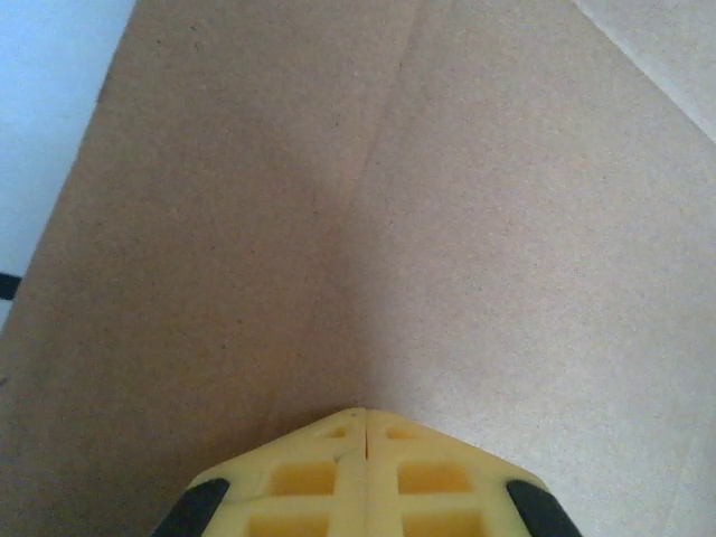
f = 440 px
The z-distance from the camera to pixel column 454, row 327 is 4.2 in.
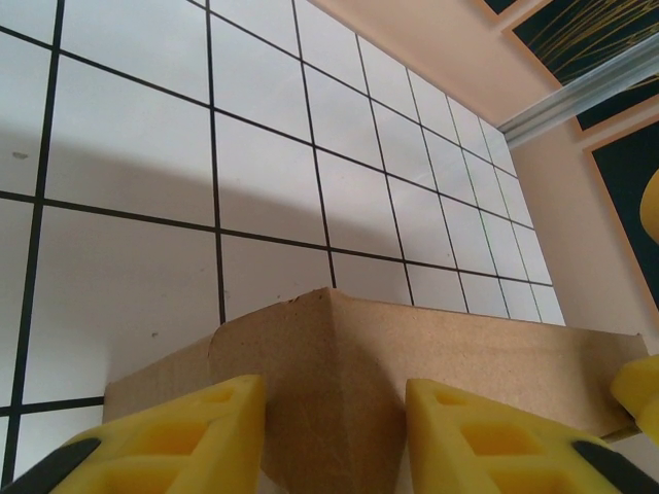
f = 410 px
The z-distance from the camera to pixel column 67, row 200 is 8.5 in.
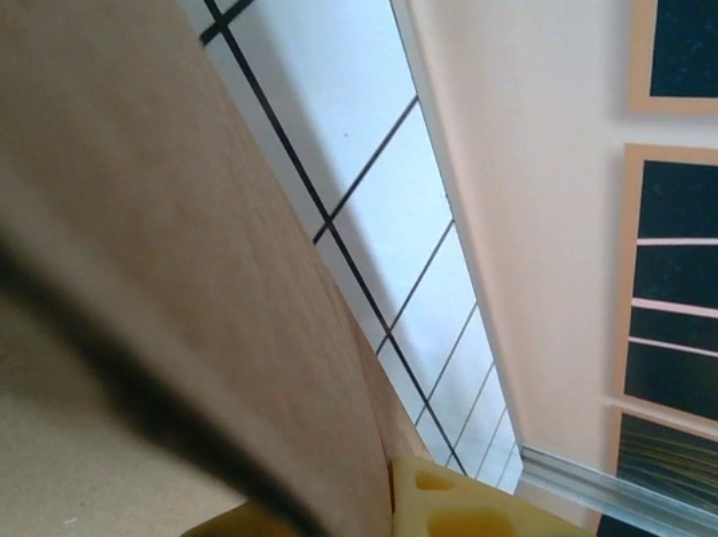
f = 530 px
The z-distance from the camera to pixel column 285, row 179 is 8.9 in.
